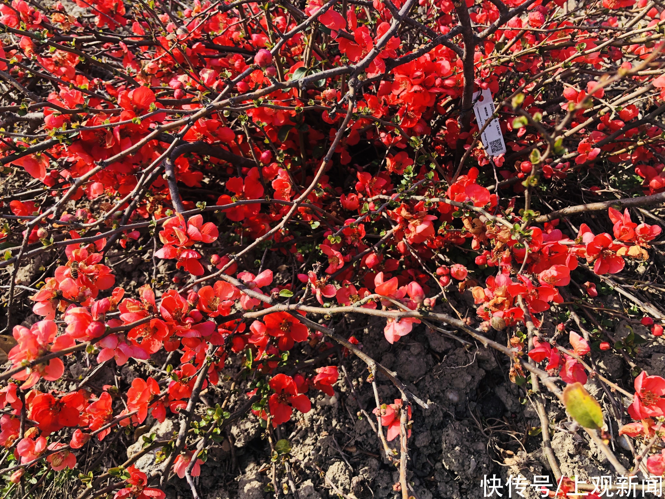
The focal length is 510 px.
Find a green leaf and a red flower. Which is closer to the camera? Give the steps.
Green leaf: pixel (582, 406), depth ≈ 25.2 cm
Red flower: pixel (36, 350), depth ≈ 32.8 cm
Depths: 25.2 < 32.8
Closer: green leaf
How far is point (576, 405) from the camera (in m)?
0.253
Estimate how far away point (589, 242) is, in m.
0.422
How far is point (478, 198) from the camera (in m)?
0.477
